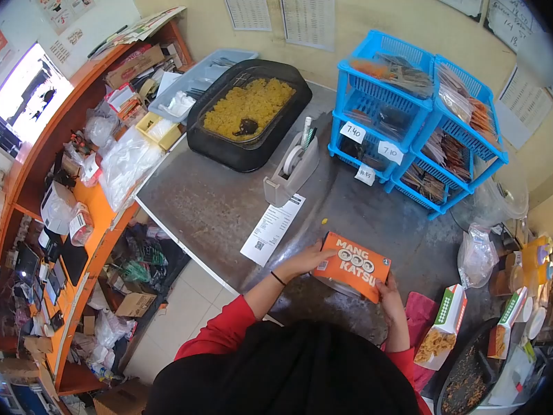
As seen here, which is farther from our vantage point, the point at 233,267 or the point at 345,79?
the point at 233,267

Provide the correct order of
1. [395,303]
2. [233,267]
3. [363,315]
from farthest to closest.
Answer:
[233,267] → [363,315] → [395,303]

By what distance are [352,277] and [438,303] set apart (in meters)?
0.329

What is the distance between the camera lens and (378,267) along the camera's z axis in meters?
0.422

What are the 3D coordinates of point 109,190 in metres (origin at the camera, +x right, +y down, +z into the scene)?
(-0.641, -0.067, 0.635)

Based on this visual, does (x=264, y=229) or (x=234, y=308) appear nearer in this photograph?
(x=234, y=308)

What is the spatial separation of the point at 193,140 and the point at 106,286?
1126 mm

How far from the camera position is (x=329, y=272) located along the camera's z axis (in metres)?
0.407

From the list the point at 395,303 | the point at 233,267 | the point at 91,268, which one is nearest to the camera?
the point at 395,303

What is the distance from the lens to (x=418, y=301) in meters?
0.442

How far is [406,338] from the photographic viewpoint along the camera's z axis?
298mm

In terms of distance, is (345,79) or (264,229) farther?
(264,229)

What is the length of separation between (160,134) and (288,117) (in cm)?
47.6

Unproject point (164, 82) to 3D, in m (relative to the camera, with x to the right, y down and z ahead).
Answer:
(-0.550, -0.628, 0.823)

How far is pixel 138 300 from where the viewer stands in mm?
998

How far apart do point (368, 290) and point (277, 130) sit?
530mm

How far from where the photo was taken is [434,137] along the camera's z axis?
0.399 m

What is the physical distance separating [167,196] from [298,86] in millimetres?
601

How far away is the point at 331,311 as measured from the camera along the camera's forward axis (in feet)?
1.573

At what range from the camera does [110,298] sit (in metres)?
0.940

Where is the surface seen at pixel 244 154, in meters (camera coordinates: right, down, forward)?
(-0.097, -0.163, 0.638)

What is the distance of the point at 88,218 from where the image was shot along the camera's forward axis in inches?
24.68

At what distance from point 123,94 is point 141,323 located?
1.369 metres
